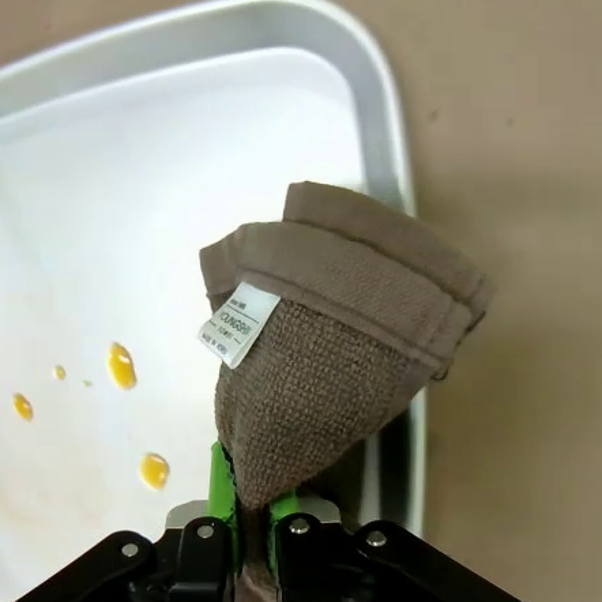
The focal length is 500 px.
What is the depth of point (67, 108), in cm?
21.3
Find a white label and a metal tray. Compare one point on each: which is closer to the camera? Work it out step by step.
White label: at (234, 327), depth ≈ 12.0 cm
Metal tray: at (44, 202), depth ≈ 22.5 cm
Depths: 12.0 < 22.5
Closer to the camera: white label
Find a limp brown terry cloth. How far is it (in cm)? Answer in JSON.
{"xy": [373, 315], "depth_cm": 10.7}
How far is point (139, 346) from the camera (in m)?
0.222
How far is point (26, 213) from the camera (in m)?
0.229
